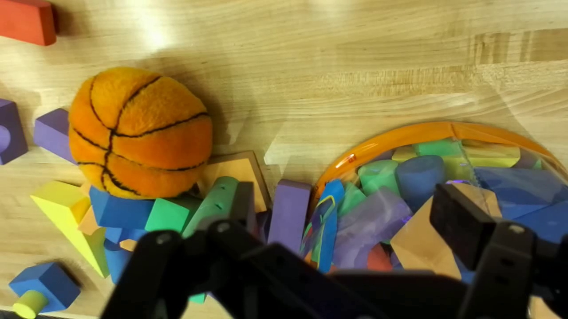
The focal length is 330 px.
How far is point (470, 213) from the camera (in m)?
0.128
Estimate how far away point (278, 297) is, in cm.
8.1
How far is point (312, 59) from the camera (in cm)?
32.2
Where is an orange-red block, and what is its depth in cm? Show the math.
Pixel: (378, 258)
Edges: (367, 257), (389, 257)
Size in the image = 389 - 367 = 22 px
Actual size ≈ 1.9 cm
Distance from the camera = focal length * actual size / size in the image = 330 * 1.9 / 22 = 28.5 cm
